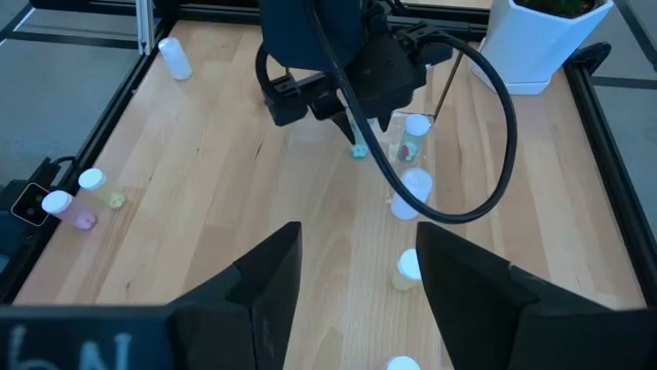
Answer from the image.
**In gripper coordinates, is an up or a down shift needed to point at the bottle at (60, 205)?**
down

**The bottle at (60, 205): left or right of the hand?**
left

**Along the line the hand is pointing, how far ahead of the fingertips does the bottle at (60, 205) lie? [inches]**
9.5 inches

